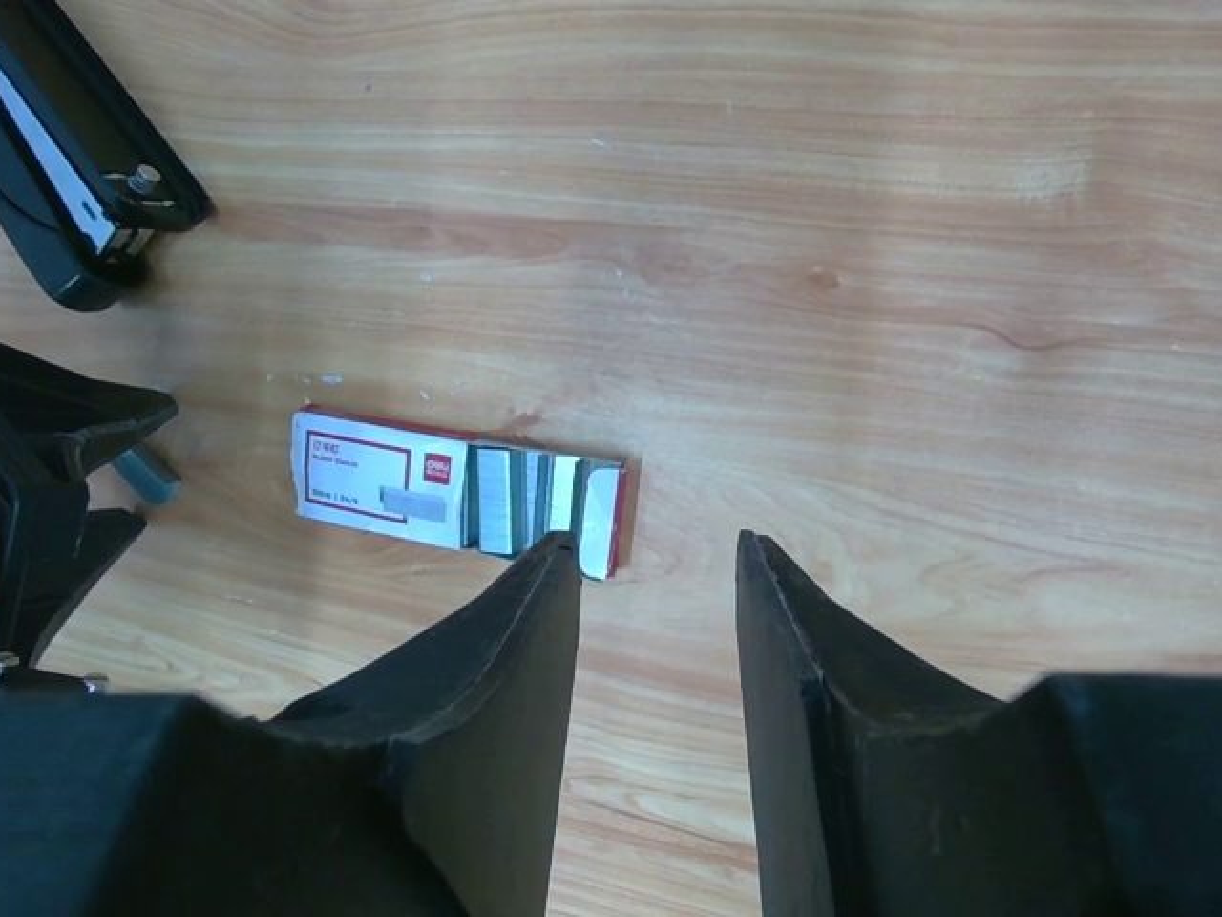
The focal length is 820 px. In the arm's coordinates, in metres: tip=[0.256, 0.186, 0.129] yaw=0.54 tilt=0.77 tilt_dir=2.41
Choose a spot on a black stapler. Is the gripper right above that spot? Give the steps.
Black stapler: pixel (88, 182)
Where the gripper would land: (741, 457)
Error right in the image ≈ -0.223 m
Error up in the image ≈ 0.093 m
Image right, in the arm's axes = (cos(yaw), sin(yaw)) = (cos(0.54), sin(0.54)) = (0.858, 0.514)
Image up, in the arm's axes = (-sin(yaw), cos(yaw)) = (-0.514, 0.858)
Move = error right * image right + error up * image up = -0.223 * (0.858, 0.514) + 0.093 * (-0.514, 0.858) = (-0.239, -0.035) m
Target = tip + move = (0.256, 0.186) + (-0.239, -0.035) = (0.017, 0.151) m
Length of the move = sqrt((-0.239)^2 + (-0.035)^2) = 0.242 m
Lined up (within 0.02 m)? 0.242 >= 0.02, so no
